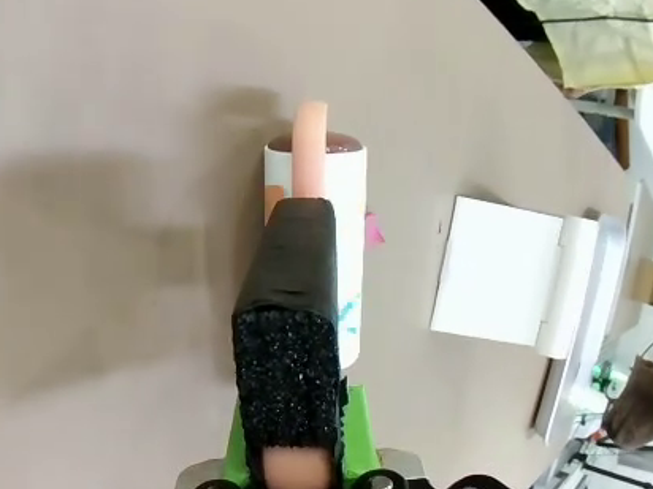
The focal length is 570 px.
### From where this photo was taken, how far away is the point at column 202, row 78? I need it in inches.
~8.6 in

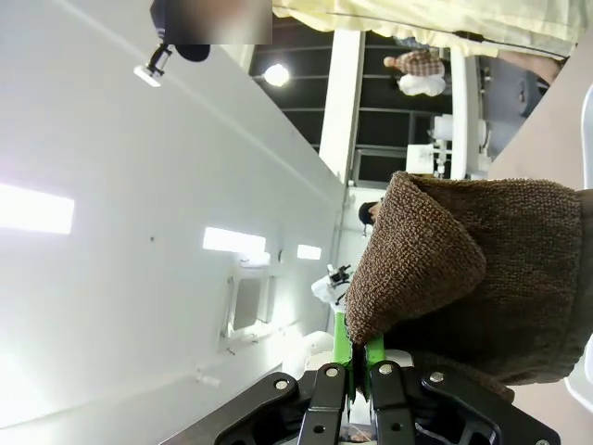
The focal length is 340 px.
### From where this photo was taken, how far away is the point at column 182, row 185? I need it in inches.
~91.1 in

